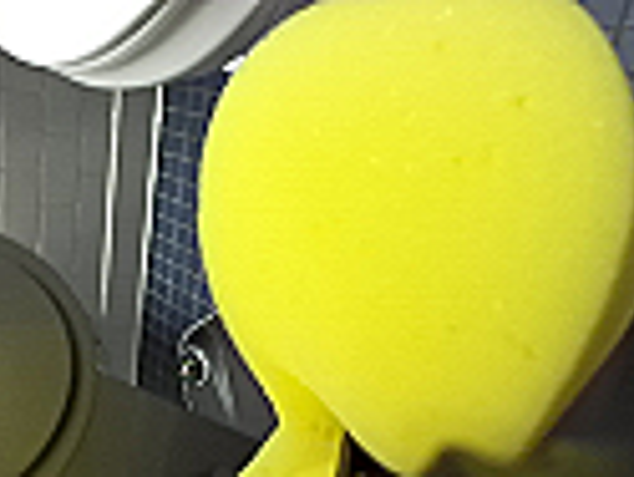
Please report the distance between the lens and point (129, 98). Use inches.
36.9 in

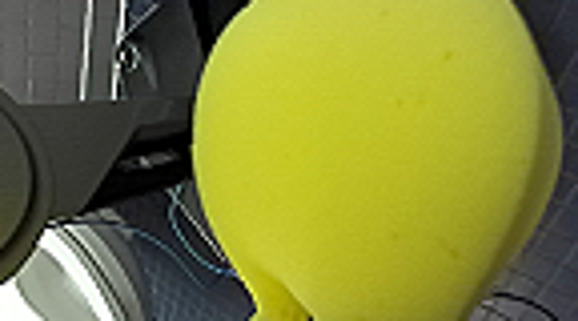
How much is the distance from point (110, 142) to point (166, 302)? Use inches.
41.8 in

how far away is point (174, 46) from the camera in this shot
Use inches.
24.8 in

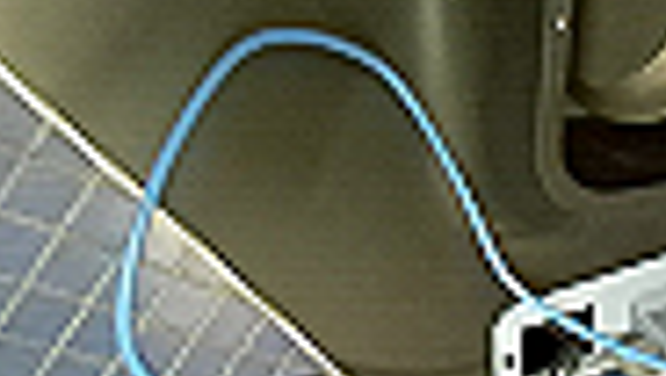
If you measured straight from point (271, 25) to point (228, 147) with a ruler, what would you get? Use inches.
1.7 in

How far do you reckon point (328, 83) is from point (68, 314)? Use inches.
17.9 in

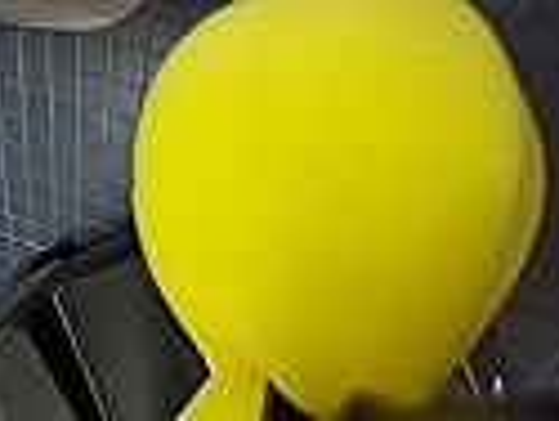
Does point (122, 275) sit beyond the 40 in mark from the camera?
no

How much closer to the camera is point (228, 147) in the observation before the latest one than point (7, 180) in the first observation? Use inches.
26.6 in

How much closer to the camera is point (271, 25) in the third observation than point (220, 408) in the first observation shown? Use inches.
15.0 in

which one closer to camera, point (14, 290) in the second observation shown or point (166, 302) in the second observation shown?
point (14, 290) in the second observation shown

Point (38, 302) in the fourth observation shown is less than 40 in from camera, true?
yes

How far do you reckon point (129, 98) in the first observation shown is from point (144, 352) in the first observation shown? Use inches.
24.0 in

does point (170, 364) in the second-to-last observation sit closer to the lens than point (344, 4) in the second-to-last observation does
no

